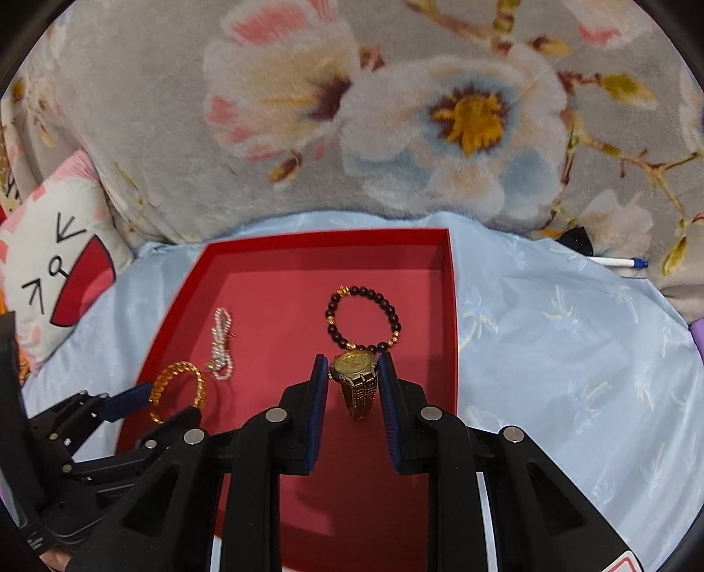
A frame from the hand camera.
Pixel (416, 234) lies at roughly 20.9 cm from the camera.
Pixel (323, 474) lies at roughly 15.5 cm from the camera.
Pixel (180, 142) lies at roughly 24.3 cm from the camera.
